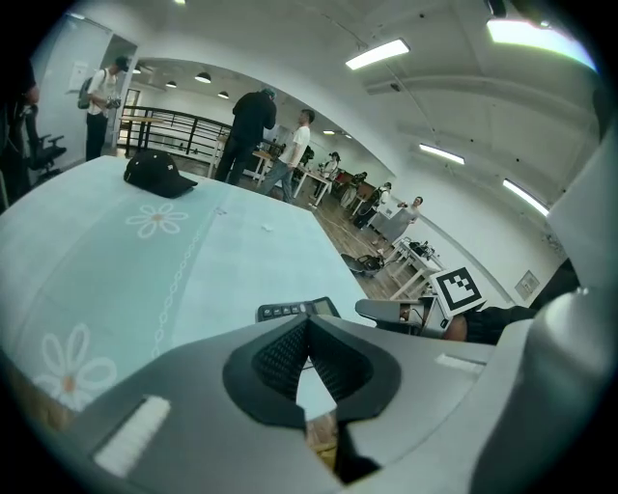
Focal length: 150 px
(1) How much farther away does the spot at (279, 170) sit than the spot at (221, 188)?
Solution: It's 1.56 m deeper.
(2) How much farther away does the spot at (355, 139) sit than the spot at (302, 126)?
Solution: It's 1.56 m deeper.
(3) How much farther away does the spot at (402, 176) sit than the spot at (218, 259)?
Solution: It's 4.11 m deeper.
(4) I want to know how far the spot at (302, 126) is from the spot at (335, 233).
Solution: That's roughly 2.05 m.
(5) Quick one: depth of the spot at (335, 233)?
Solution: Roughly 3.02 m from the viewpoint.
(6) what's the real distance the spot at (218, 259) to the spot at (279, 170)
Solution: Approximately 2.18 m.
